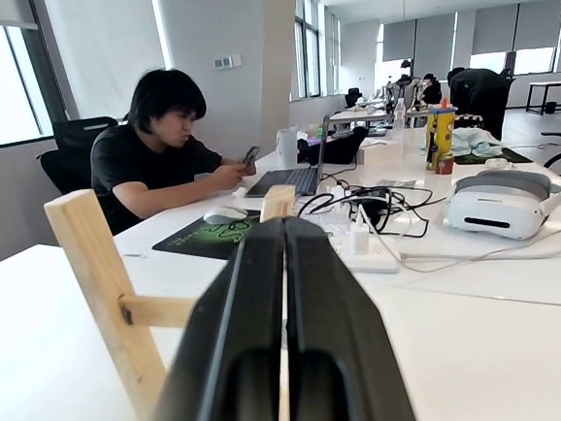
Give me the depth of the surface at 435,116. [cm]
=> ~98.2cm.
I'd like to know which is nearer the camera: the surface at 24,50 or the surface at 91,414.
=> The surface at 91,414.
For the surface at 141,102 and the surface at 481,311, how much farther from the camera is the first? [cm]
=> ~63.2cm.
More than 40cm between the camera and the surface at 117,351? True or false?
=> False.
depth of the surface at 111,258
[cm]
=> ~22.7cm.
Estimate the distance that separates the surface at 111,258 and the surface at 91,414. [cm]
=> ~21.1cm.
